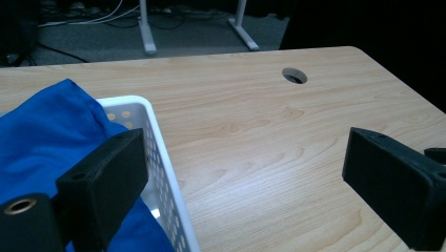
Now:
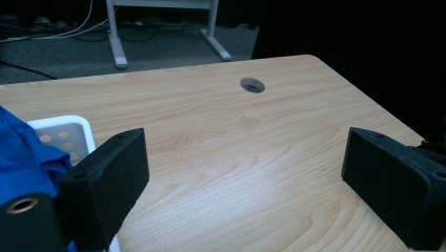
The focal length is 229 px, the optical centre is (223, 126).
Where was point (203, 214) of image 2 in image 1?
[252, 201]
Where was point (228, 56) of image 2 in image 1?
[256, 46]
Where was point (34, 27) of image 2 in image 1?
[70, 13]
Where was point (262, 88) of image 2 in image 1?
[304, 79]
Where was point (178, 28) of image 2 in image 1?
[206, 17]
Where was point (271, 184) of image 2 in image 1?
[319, 177]
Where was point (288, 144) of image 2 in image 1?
[334, 137]
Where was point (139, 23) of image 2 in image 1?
[168, 11]
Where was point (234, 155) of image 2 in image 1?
[279, 145]
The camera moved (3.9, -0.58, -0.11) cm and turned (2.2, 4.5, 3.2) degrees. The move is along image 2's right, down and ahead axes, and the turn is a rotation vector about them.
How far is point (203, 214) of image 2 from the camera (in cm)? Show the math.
In image 1: (252, 201)
Lens distortion: small
Without the rotation = (252, 201) rotated by (-2.2, -4.5, -3.2) degrees = (239, 209)
Disparity in x = 239 - 203 = 36 px
Pixels from centre = 239 - 223 = 16 px
Depth = (focal length * move right - pixels from centre * move ahead) / disparity = (229 * 3.9 - 16 * (-0.11)) / 36 = (893.1 - (-1.76)) / 36 = 894.86 / 36 = 24.9 cm
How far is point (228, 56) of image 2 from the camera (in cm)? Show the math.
In image 1: (256, 46)
Lens distortion: small
Without the rotation = (256, 46) rotated by (-2.2, -4.5, -3.2) degrees = (233, 55)
Disparity in x = 233 - 228 = 5 px, too small to triangulate
Depth: about 171.5 cm
